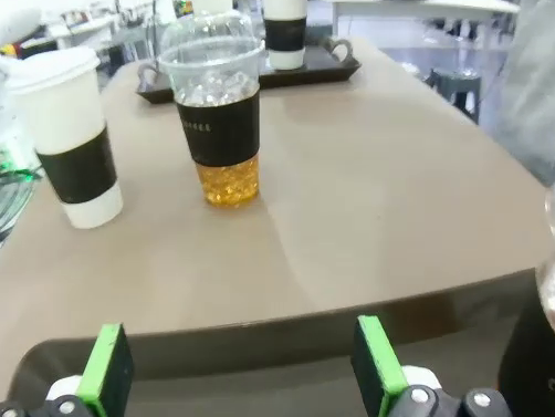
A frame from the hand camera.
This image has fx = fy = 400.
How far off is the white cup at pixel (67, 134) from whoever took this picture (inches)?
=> 12.3 in
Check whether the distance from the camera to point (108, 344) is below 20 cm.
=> yes
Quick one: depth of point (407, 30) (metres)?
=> 4.665 m
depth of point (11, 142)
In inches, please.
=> 29.1 in
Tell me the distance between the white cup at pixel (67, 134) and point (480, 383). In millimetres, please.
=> 367 mm
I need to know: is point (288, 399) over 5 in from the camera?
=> yes
